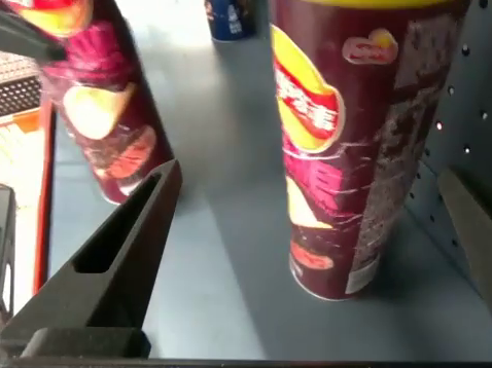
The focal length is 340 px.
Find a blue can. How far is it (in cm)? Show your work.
Pixel: (239, 22)
Edges: (208, 19), (253, 19)
Size in the image = 253 - 208 = 45 px
Real size ≈ 6.6 cm
Depth = focal length · real size / size in the image = 340 · 6.6 / 45 = 49.9 cm
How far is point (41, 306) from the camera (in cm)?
6.7
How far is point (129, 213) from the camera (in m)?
0.093
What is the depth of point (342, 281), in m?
0.219
